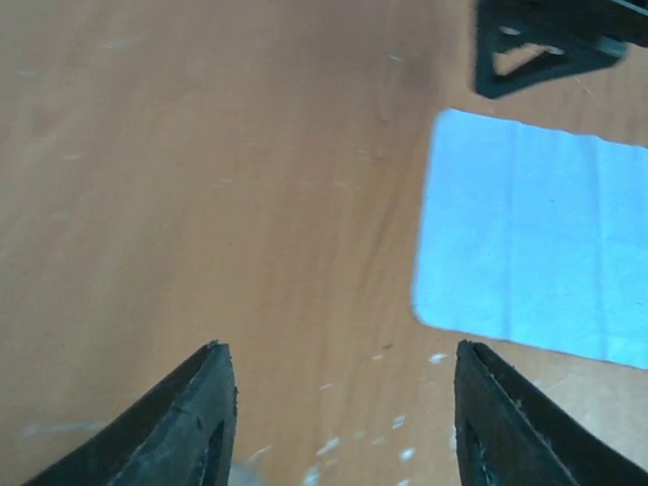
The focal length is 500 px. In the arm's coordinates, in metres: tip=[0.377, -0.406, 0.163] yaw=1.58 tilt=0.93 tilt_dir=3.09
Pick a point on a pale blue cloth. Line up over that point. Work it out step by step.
Pale blue cloth: at (545, 251)
Spot straight below the gripper: (316, 423)
Offset right in the image ≈ 0.124 m
Offset up in the image ≈ 0.087 m
Image right, in the arm's axes = (cos(yaw), sin(yaw)) = (cos(1.58), sin(1.58)) = (-0.009, 1.000)
Image up, in the arm's axes = (-sin(yaw), cos(yaw)) = (-1.000, -0.009)
Move = offset right × image right + offset up × image up = 0.124 × (-0.009, 1.000) + 0.087 × (-1.000, -0.009) = (-0.088, 0.123) m
New position = tip + move = (0.377, -0.406) + (-0.088, 0.123) = (0.289, -0.283) m
Length of the move = √((-0.088)² + 0.123²) = 0.151 m
Lined up before moving (within 0.02 m)? 0.151 ≥ 0.02, so no
